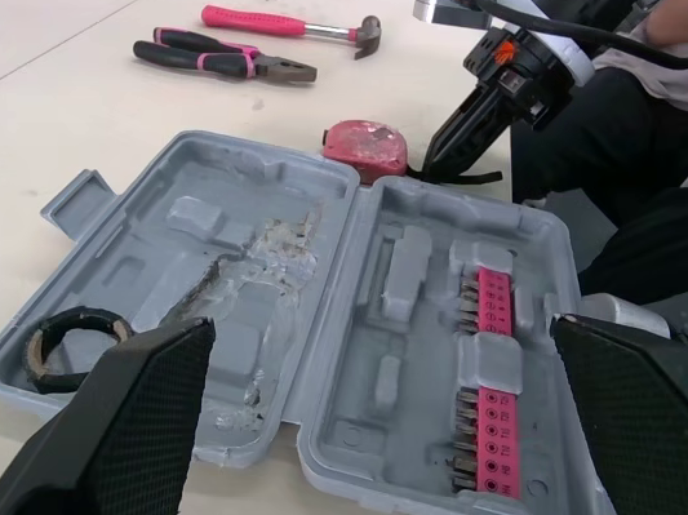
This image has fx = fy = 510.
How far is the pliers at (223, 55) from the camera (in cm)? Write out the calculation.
Physical size ≈ 15.0 cm
Opposite edges: (135, 41), (315, 71)
Apparent size = √((315 - 135)² + (71 - 41)²) = 182 px
Distance = focal length · physical size / apparent size = 510 · 15.0 / 182 = 42.0 cm
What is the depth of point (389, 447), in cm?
20.4
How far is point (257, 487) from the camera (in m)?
0.19
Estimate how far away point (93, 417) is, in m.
0.06
